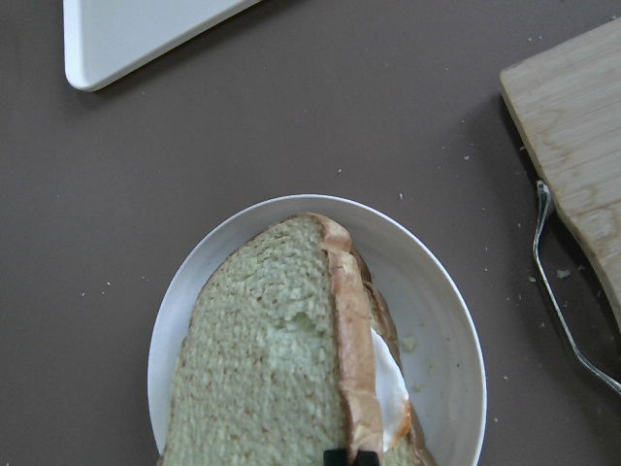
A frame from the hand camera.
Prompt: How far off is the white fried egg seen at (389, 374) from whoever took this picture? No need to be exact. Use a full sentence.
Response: The camera sees the white fried egg seen at (389, 374) at a depth of 21 cm.

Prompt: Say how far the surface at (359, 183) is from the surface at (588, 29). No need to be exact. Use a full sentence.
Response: The direct distance between the surface at (359, 183) and the surface at (588, 29) works out to 15 cm.

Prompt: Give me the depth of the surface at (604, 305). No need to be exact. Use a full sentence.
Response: The photo places the surface at (604, 305) at a depth of 21 cm.

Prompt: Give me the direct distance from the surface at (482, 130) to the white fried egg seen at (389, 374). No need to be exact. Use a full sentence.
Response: The vector from the surface at (482, 130) to the white fried egg seen at (389, 374) has a length of 14 cm.

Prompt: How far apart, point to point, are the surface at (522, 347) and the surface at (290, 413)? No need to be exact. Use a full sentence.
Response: The surface at (290, 413) lies at a distance from the surface at (522, 347) of about 13 cm.

